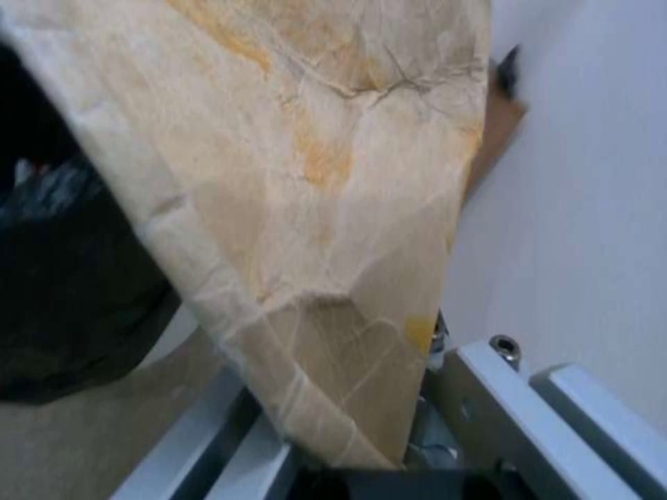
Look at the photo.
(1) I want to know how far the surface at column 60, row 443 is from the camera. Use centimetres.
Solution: 37
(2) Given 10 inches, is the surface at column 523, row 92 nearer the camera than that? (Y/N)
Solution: N
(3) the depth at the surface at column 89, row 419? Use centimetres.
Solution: 40
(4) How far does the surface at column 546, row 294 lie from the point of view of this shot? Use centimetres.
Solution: 46
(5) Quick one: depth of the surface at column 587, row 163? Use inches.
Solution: 17
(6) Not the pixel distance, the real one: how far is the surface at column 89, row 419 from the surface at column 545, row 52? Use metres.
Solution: 0.70
